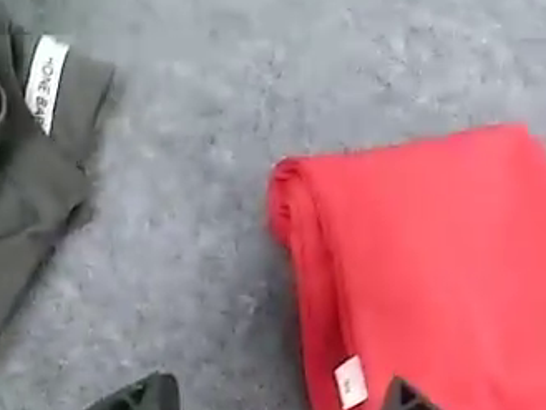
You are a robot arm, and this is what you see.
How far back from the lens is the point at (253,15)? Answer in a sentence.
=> The camera is separated from the point at (253,15) by 328 mm.
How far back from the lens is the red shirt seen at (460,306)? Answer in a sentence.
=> The camera is separated from the red shirt seen at (460,306) by 285 mm.
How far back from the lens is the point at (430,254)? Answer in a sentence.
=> The camera is separated from the point at (430,254) by 287 mm.
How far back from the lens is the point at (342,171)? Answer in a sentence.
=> The camera is separated from the point at (342,171) by 287 mm.
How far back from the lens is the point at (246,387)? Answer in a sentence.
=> The camera is separated from the point at (246,387) by 277 mm.
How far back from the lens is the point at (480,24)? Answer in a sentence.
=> The camera is separated from the point at (480,24) by 383 mm.
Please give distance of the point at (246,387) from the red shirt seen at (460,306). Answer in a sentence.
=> The distance of the point at (246,387) from the red shirt seen at (460,306) is about 86 mm.
